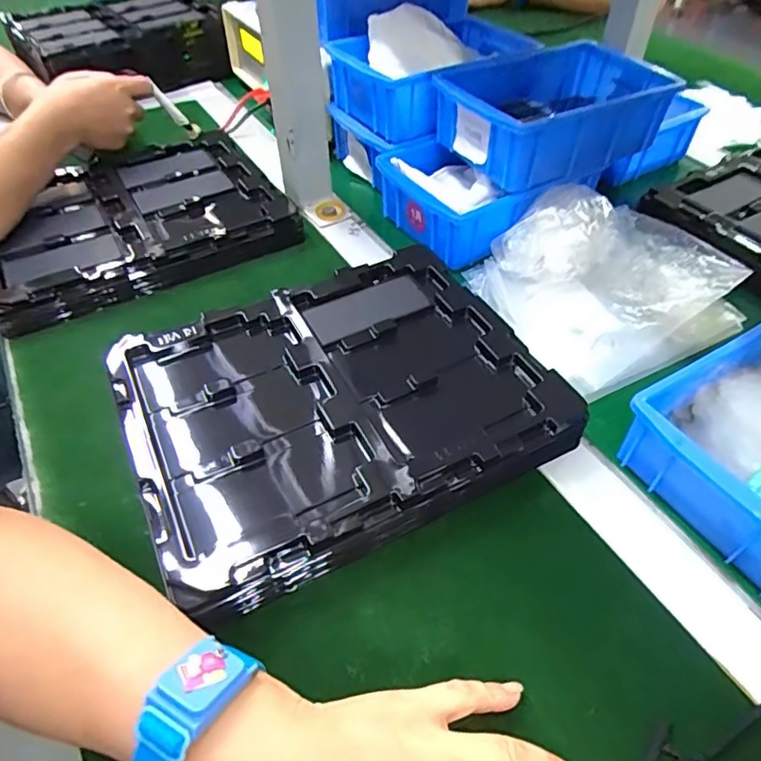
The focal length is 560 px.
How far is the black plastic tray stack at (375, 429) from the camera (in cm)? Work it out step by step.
Opposite edges: (149, 534), (582, 399)
Physical size ≈ 32.4 cm
Apparent size = √((582 − 149)² + (534 − 399)²) = 454 px
Distance = focal length × physical size ÷ apparent size = 560 × 32.4 ÷ 454 = 40.0 cm
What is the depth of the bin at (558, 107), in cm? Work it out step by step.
Opposite edges: (437, 139), (684, 85)
Physical size ≈ 24.0 cm
Apparent size = √((684 − 437)² + (139 − 85)²) = 253 px
Distance = focal length × physical size ÷ apparent size = 560 × 24.0 ÷ 253 = 53.1 cm
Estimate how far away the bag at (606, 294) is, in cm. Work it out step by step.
Opposite edges: (547, 191), (706, 348)
Physical size ≈ 19.3 cm
Apparent size = √((706 − 547)² + (348 − 191)²) = 223 px
Distance = focal length × physical size ÷ apparent size = 560 × 19.3 ÷ 223 = 48.5 cm
